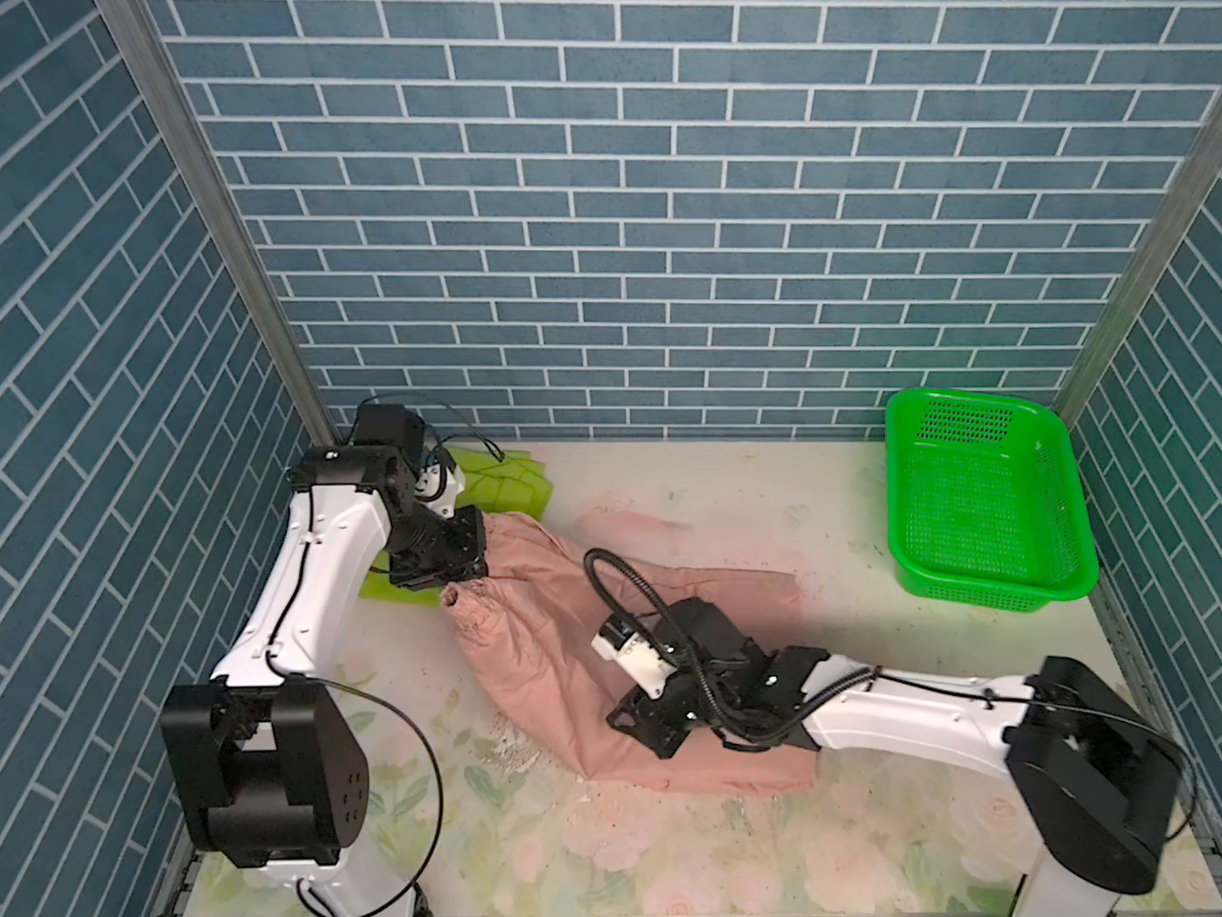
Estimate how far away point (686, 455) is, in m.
1.231
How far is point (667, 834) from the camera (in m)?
0.850
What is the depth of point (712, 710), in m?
0.663
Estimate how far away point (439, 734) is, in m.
0.931
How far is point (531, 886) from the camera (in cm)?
81.2
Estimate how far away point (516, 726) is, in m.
0.846
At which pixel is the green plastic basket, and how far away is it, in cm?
(987, 494), 118.2 cm
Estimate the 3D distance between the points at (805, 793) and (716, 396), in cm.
62.4
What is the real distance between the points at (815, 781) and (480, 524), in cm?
48.0
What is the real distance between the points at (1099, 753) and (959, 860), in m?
0.402
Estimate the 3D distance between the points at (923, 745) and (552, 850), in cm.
47.2
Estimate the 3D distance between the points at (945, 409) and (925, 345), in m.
0.121
